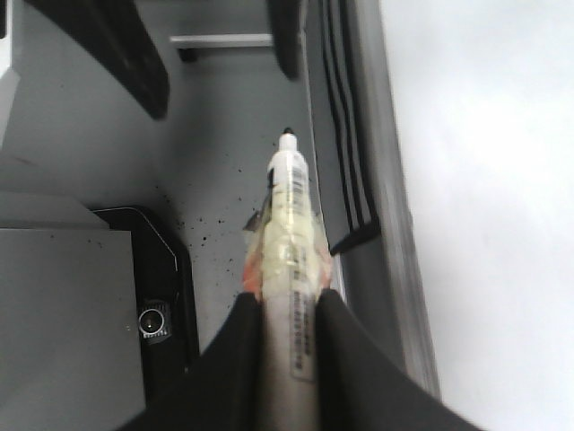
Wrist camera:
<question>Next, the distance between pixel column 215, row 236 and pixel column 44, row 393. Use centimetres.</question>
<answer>Around 57.1 centimetres</answer>
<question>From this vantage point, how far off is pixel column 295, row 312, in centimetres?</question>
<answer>Around 10.3 centimetres</answer>
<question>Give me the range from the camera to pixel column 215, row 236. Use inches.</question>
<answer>Around 42.9 inches</answer>
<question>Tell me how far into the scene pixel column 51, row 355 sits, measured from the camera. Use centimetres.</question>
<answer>Around 58.2 centimetres</answer>
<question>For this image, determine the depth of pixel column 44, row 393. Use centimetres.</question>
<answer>Around 55.5 centimetres</answer>
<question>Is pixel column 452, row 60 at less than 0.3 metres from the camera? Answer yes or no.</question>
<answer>Yes</answer>
